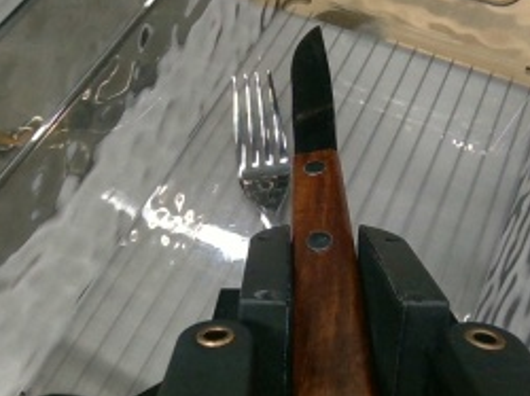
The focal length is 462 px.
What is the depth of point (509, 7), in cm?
21.7
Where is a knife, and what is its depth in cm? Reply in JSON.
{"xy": [323, 261], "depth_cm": 9.2}
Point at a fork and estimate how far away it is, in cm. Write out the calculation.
Position in the image: (261, 143)
Edge pixels: (235, 143), (284, 138)
Span in the image = sqrt((284 - 235)^2 + (143 - 138)^2) = 49 px
Actual span ≈ 2.4 cm
Distance = focal length * actual span / span in the image = 462 * 2.4 / 49 = 22.6 cm
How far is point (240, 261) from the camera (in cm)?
20.1
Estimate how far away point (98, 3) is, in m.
0.190
